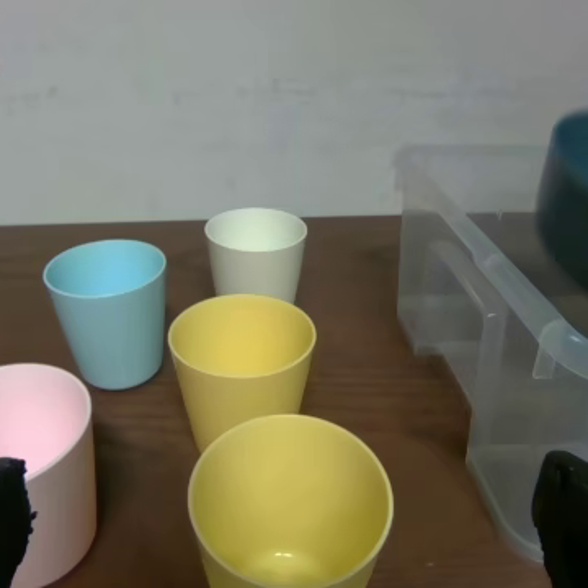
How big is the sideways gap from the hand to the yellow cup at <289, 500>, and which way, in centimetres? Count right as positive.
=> 0.9
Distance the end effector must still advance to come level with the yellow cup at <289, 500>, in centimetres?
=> 10.4
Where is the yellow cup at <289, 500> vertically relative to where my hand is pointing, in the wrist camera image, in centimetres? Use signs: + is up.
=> -11.7
